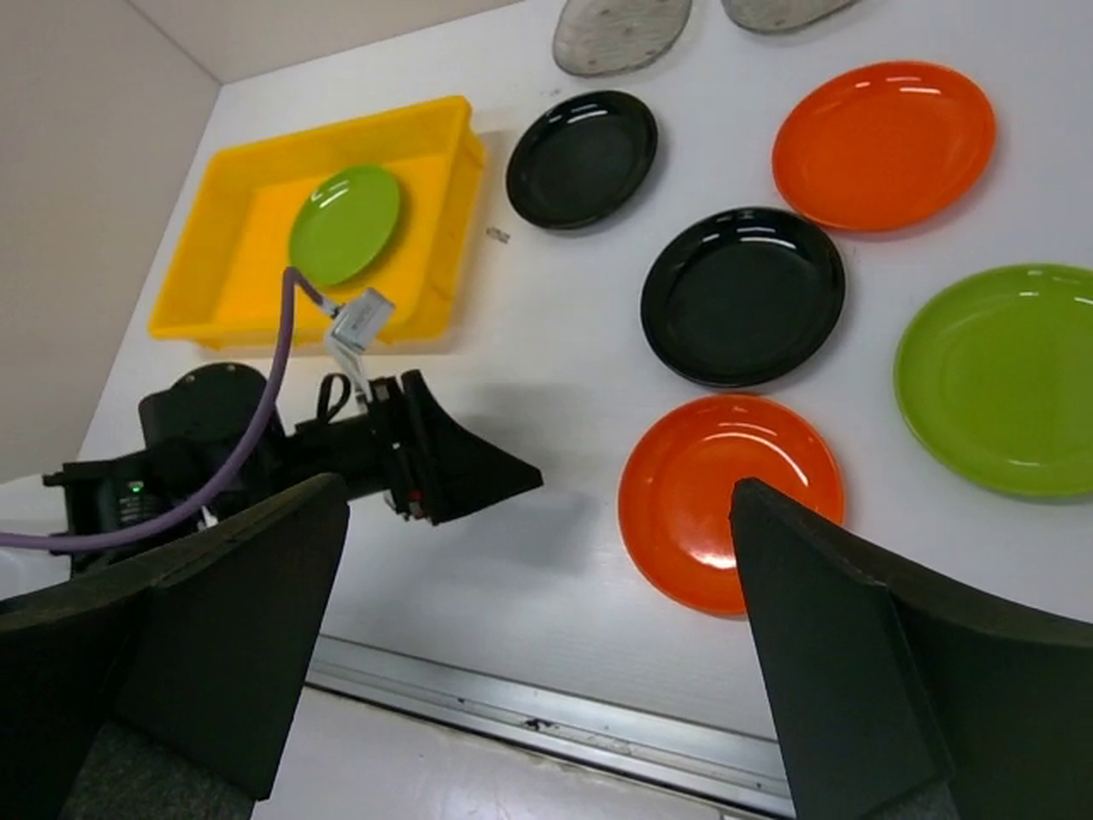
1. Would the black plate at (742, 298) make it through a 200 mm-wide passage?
yes
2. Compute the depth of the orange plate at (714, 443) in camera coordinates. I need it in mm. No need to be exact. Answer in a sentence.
From the lens, the orange plate at (714, 443) is about 483 mm away.
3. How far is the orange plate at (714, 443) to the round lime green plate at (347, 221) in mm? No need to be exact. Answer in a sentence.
The vector from the orange plate at (714, 443) to the round lime green plate at (347, 221) has a length of 477 mm.
